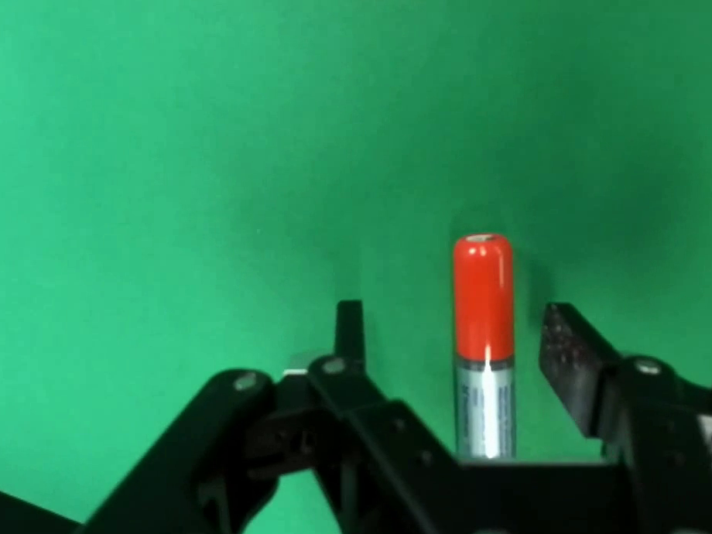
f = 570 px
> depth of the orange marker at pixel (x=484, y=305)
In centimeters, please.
The camera is 16.9cm from the orange marker at pixel (x=484, y=305).
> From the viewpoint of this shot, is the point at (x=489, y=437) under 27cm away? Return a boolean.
True
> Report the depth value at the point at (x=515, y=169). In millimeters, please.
Around 169mm.
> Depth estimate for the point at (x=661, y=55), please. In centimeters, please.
The depth is 15.9cm.
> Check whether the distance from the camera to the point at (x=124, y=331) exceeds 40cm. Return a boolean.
False
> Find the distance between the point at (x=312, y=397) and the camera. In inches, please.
It's about 4.7in away.
